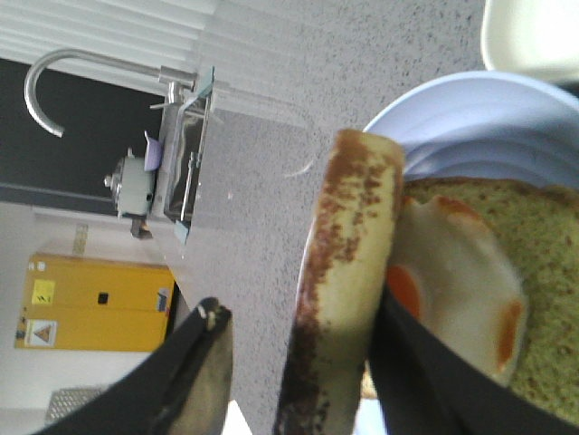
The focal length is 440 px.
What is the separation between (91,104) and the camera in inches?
73.24

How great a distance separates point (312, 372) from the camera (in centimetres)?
9.8

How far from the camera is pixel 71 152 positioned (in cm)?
183.8

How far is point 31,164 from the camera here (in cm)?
179.7

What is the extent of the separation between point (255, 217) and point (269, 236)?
54 mm

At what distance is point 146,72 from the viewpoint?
3.606 ft

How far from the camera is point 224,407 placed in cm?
10.9

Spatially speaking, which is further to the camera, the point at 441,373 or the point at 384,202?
the point at 384,202

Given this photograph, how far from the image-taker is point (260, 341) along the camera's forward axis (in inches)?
16.25

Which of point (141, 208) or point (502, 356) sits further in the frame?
point (141, 208)

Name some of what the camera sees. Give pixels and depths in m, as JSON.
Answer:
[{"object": "bread", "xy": [348, 271], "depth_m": 0.094}, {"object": "fried egg", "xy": [452, 281], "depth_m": 0.160}]

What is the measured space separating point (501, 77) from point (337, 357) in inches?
4.53

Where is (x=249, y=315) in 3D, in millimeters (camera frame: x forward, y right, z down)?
(453, -38, 110)

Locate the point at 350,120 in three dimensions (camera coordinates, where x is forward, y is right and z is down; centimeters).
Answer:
(31.8, 4.6, -6.1)

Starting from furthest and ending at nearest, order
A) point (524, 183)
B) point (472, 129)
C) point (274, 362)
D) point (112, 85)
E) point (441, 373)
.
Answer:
point (112, 85) > point (274, 362) > point (472, 129) > point (524, 183) > point (441, 373)

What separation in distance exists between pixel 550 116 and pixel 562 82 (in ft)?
0.07

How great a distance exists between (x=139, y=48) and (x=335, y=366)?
1418 mm

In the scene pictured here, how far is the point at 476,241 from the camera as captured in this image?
15.6 centimetres
